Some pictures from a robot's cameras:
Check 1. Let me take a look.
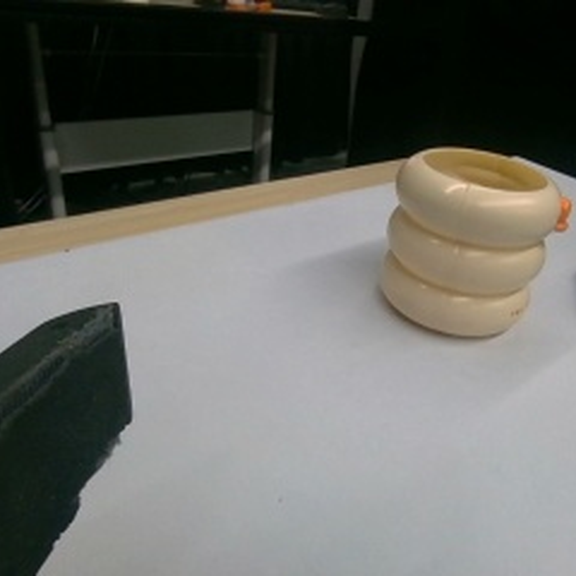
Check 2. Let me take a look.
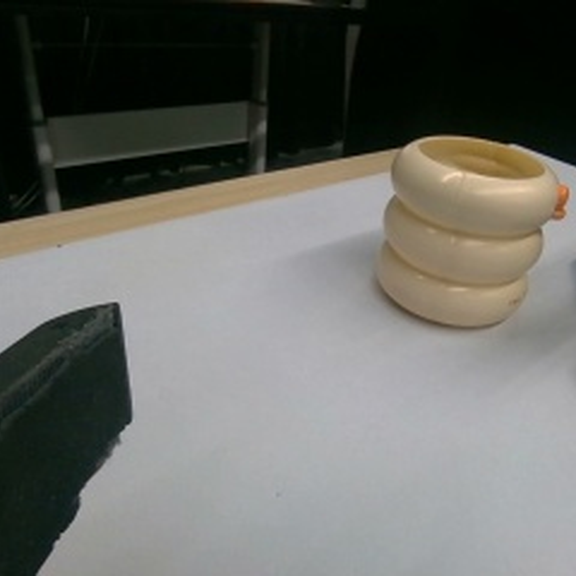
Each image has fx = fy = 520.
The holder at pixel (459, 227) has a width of 9.8 cm.
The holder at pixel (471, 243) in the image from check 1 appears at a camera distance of 30.1 cm.
